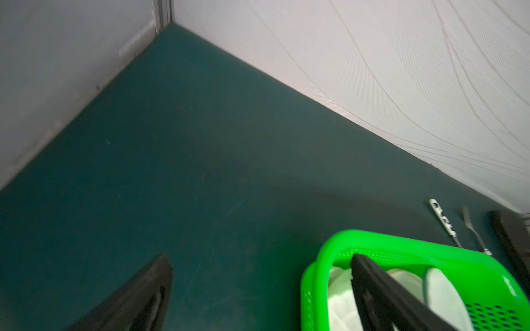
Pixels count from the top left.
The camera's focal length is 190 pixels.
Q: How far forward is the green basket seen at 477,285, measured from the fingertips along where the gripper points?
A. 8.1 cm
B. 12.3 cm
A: B.
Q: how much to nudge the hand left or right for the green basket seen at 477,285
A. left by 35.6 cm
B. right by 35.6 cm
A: B.
